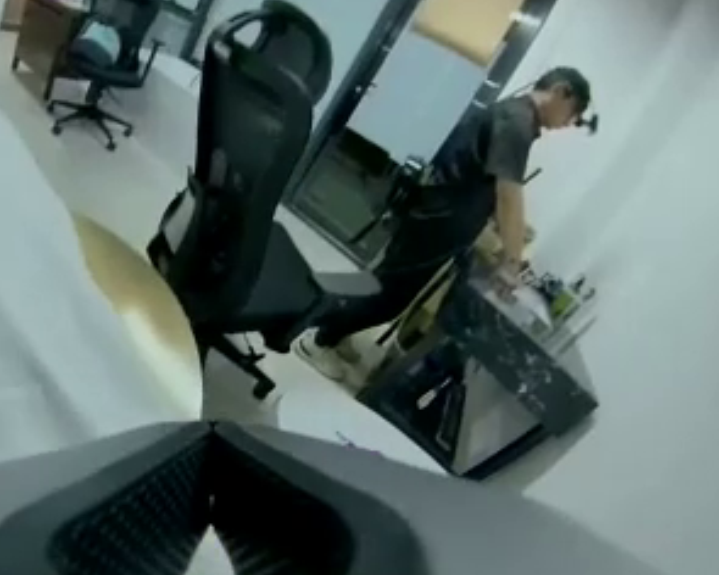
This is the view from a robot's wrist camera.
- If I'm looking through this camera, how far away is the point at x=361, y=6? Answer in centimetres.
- About 231.4 cm
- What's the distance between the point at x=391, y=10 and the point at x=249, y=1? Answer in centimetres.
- About 125.7 cm
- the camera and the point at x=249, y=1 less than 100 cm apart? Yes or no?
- No
